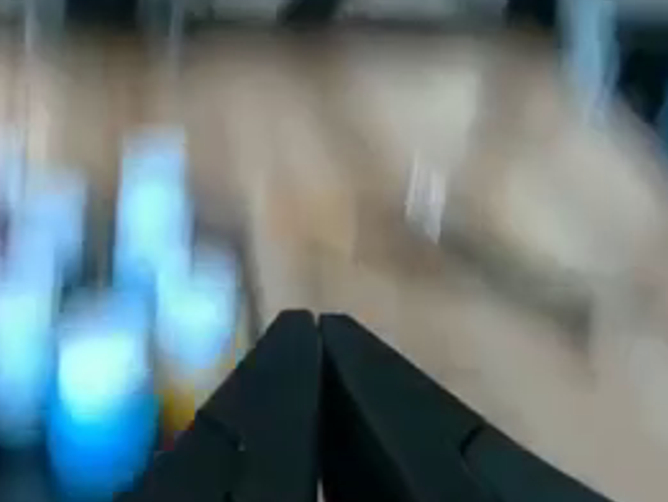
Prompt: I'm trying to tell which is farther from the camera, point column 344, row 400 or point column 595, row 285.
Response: Point column 595, row 285.

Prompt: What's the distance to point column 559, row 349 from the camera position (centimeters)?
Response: Around 42.1 cm.

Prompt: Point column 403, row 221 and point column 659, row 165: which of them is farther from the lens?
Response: Point column 659, row 165.

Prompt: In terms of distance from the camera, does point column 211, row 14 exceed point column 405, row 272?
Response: Yes.

